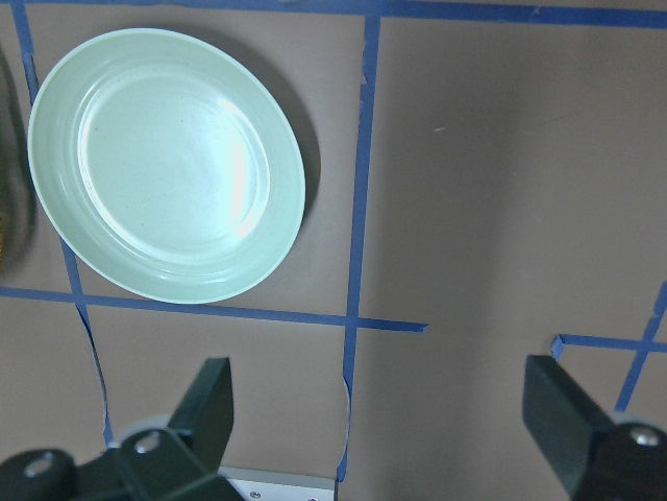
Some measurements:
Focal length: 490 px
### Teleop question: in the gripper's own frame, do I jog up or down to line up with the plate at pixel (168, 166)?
up

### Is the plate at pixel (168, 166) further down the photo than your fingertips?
No

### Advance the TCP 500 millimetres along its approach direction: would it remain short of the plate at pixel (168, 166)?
No

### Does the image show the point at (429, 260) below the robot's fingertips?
No

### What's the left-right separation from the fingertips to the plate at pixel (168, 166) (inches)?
left 5.7

